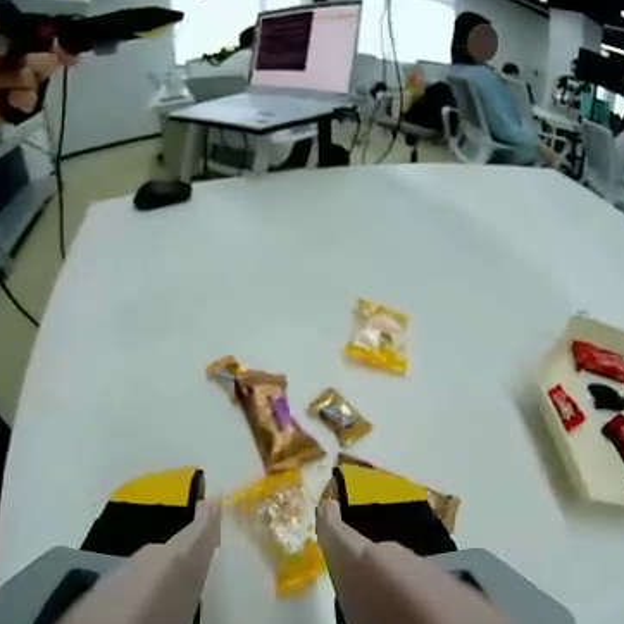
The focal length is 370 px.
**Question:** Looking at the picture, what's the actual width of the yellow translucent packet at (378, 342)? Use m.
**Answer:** 0.045 meters

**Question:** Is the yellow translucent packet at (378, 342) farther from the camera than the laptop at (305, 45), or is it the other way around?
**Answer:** the laptop

